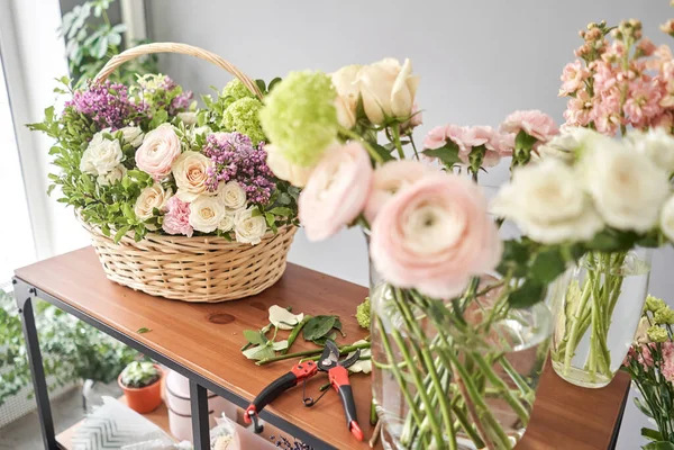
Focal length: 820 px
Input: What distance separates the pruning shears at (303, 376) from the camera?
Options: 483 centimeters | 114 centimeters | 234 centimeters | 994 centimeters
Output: 114 centimeters
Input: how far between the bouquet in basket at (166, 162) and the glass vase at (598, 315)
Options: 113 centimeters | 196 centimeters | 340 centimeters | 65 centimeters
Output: 65 centimeters
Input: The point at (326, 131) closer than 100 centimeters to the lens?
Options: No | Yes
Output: Yes
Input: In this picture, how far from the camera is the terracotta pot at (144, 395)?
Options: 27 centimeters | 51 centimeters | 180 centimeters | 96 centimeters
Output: 180 centimeters
